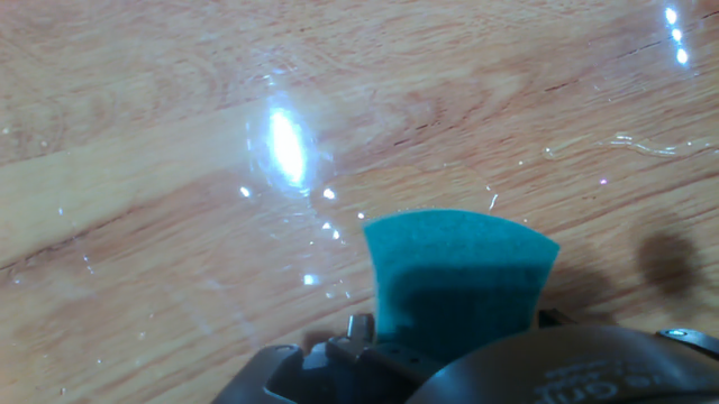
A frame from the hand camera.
From where the picture was taken, pixel 622,219 is about 23.1 cm away.
The depth of pixel 272,321 is 22.4 cm.
From the lens, pixel 557,76 is about 23.0 cm away.
Relative to the camera, pixel 112,196 sits at a depth of 22.3 cm.
Pixel 407,43 has a depth from the camera of 22.8 cm.
